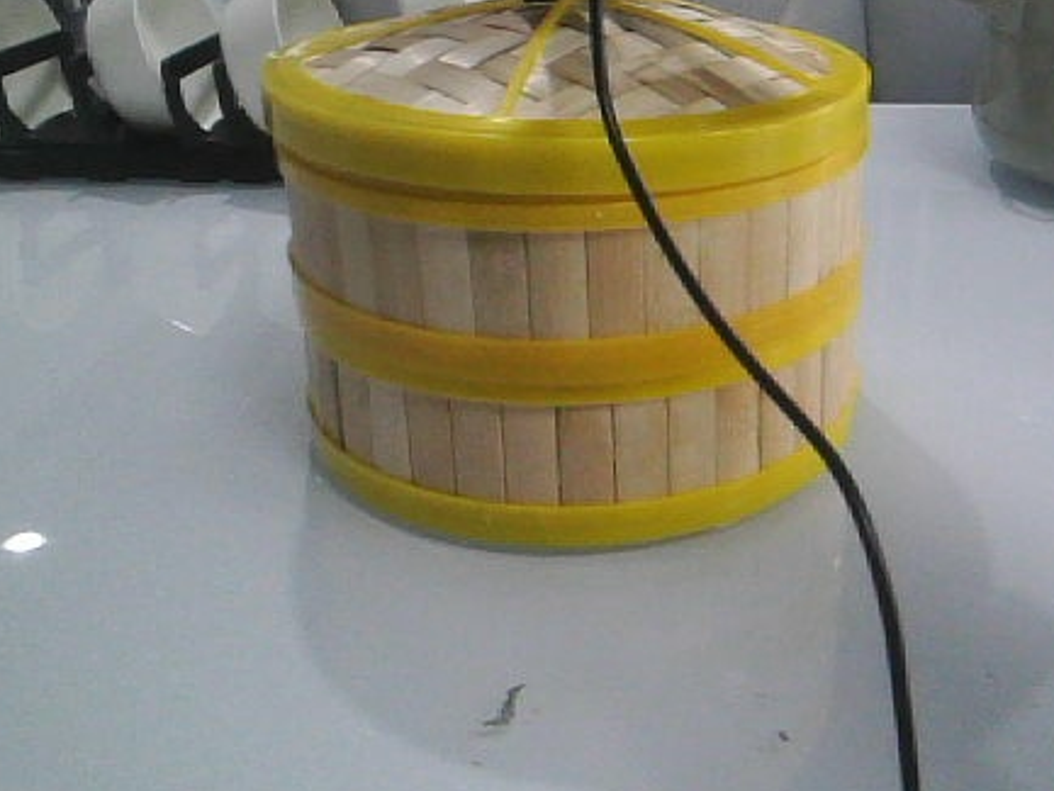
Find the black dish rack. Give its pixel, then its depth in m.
(251, 156), 0.759 m
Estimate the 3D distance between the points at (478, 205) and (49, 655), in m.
0.18
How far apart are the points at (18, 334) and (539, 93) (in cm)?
34.1
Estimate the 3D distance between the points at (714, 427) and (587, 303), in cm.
6.4
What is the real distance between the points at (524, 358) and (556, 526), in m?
0.06
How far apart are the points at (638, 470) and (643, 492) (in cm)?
0.8
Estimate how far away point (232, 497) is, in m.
0.44
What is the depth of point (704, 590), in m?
0.39
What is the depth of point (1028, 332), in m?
0.56
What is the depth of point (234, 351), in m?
0.55
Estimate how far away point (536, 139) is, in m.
0.35
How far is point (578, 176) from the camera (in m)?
0.35
